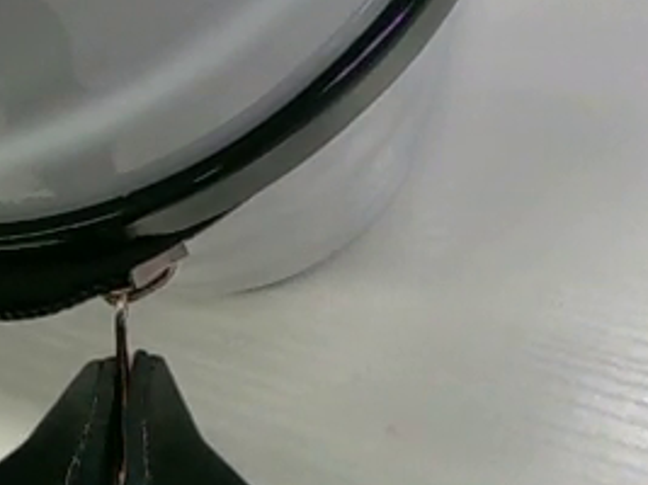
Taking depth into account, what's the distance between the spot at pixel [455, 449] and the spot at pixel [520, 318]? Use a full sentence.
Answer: distance from the spot at pixel [455, 449] to the spot at pixel [520, 318] is roughly 4 cm
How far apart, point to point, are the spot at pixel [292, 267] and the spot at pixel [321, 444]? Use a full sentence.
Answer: The distance from the spot at pixel [292, 267] to the spot at pixel [321, 444] is 5 cm.
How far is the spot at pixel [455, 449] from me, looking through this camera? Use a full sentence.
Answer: The spot at pixel [455, 449] is at a depth of 23 cm.
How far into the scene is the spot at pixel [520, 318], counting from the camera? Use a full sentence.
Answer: From the lens, the spot at pixel [520, 318] is about 24 cm away.
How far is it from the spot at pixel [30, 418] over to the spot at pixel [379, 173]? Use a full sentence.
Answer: The actual distance between the spot at pixel [30, 418] and the spot at pixel [379, 173] is close to 12 cm.
